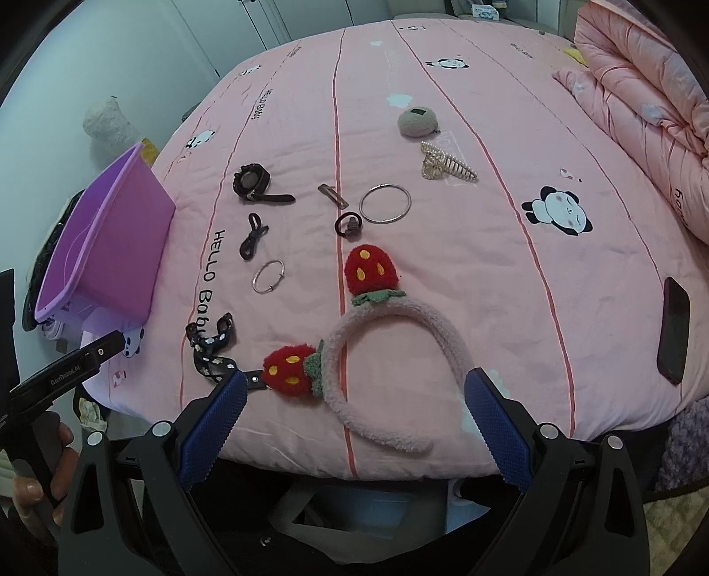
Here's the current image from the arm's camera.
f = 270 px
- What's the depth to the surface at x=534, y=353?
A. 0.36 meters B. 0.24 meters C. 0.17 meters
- B
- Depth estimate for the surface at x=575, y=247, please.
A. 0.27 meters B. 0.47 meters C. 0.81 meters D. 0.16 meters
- A
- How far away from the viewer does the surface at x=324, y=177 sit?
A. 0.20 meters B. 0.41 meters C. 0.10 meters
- B
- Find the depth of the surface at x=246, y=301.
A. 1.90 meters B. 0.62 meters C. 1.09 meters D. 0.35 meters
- D
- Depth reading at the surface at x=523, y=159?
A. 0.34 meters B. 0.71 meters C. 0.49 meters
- A
